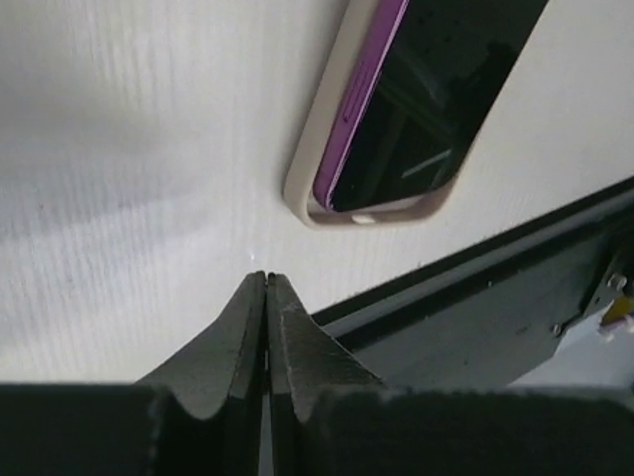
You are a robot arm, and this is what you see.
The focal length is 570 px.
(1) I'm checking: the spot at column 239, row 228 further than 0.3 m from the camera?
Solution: No.
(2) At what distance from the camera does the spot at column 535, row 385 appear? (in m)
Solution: About 0.479 m.
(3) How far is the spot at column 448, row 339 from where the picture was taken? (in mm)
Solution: About 328 mm.
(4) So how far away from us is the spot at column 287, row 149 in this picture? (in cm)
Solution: About 17.4 cm.
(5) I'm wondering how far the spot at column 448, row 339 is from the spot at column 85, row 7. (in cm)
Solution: About 26.8 cm.
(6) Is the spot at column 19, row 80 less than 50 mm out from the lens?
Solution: No.
